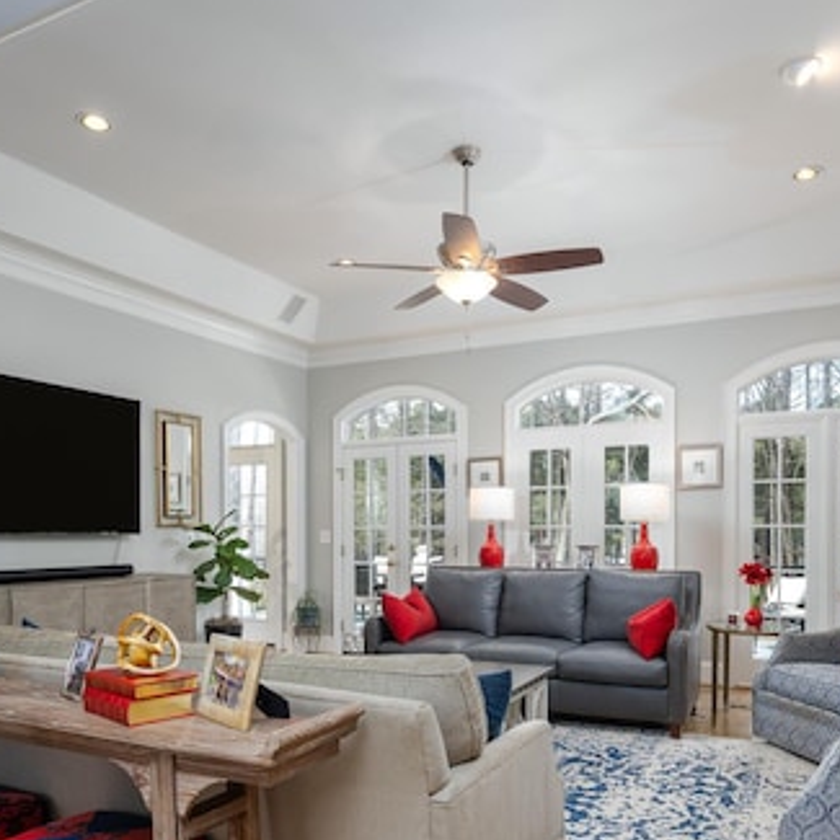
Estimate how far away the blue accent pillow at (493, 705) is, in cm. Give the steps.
Edges: (486, 672), (497, 737)
True size ≈ 21.4 cm
Size in the image = √((497 - 486)² + (737 - 672)²) = 66 px
Focal length ≈ 780 px
Depth = focal length × true size / size in the image = 780 × 21.4 / 66 = 252.9 cm
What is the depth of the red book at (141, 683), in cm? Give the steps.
Edges: (84, 681), (196, 686)
True size ≈ 26.4 cm
Size in the image = √((196 - 84)² + (686 - 681)²) = 112 px
Depth = focal length × true size / size in the image = 780 × 26.4 / 112 = 183.9 cm
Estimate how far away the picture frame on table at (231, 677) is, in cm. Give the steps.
Edges: (237, 637), (223, 726)
True size ≈ 20.4 cm
Size in the image = √((237 - 223)² + (726 - 637)²) = 90 px
Depth = focal length × true size / size in the image = 780 × 20.4 / 90 = 176.8 cm
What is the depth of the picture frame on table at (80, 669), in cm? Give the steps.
Edges: (93, 632), (71, 698)
True size ≈ 18.6 cm
Size in the image = √((93 - 71)² + (698 - 632)²) = 70 px
Depth = focal length × true size / size in the image = 780 × 18.6 / 70 = 207.3 cm
